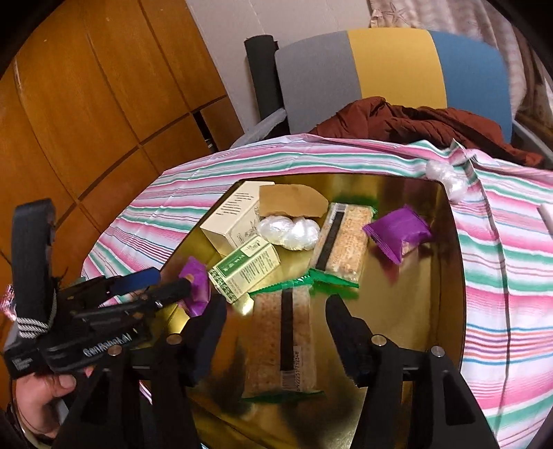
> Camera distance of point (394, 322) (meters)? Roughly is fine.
0.15m from the camera.
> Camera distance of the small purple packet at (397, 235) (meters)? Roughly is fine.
0.17m from the camera.
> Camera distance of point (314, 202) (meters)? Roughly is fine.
0.23m from the camera.
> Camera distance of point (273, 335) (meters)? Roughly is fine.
0.15m from the camera.
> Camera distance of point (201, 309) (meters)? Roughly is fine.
0.20m from the camera.
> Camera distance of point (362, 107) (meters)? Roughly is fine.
0.44m from the camera.
